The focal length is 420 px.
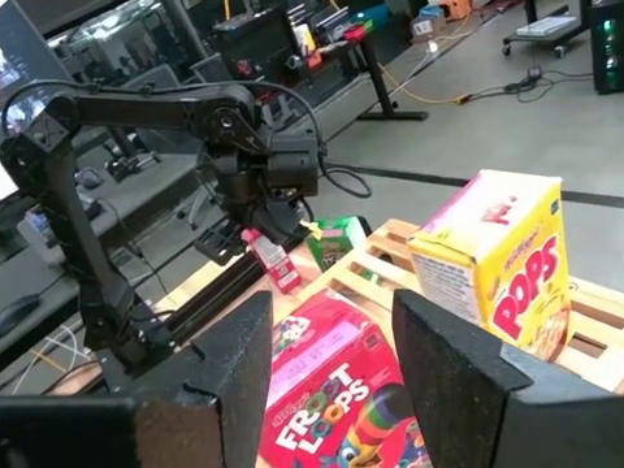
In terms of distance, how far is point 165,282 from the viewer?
2718 millimetres

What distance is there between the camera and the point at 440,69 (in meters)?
3.983

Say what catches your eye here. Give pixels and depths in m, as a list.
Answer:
- pink-red box [329, 391]: 0.183 m

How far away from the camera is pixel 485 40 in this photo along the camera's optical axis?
163.05 inches

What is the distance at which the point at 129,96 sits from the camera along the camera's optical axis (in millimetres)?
487

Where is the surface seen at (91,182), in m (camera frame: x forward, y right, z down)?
(1.323, -0.711, -0.166)

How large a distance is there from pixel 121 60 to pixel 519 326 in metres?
3.867

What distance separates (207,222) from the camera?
10.571 feet

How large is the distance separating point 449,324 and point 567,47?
3.951 metres

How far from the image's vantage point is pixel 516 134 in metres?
2.525

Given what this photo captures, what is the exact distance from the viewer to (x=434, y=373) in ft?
0.265

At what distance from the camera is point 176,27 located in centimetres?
339.0

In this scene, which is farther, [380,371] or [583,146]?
[583,146]

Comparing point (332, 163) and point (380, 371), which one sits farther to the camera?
point (332, 163)

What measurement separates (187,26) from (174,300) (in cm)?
314.3

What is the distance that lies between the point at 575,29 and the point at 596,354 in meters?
3.767

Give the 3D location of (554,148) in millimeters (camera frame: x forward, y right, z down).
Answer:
(2259, 1284, -452)

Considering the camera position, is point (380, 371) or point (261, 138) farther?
point (261, 138)
